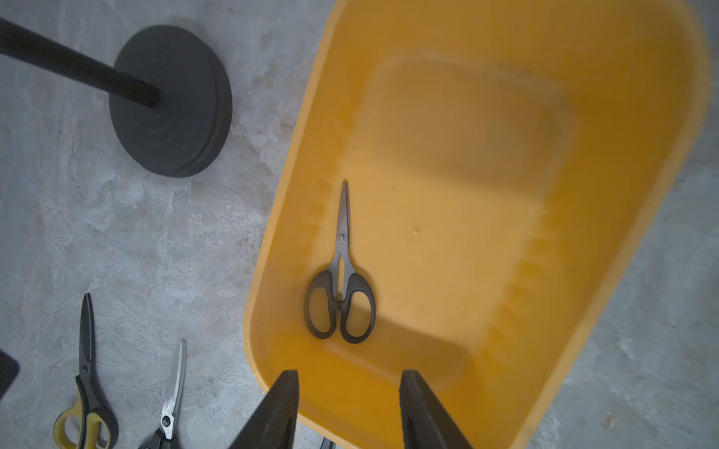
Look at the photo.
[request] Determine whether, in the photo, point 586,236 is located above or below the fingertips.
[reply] Above
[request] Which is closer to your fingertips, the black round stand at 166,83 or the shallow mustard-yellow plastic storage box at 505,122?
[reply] The shallow mustard-yellow plastic storage box
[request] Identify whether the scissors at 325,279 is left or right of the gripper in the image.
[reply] Left
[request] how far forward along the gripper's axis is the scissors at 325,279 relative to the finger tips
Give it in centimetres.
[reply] Approximately 10.9 cm
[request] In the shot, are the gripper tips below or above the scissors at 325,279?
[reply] Below
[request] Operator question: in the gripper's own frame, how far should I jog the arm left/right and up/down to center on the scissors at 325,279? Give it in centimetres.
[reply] Left 2.0 cm / down 3.4 cm
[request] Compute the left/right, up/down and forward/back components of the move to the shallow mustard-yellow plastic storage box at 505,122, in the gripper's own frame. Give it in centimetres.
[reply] Right 10.7 cm / up 7.7 cm / forward 12.7 cm
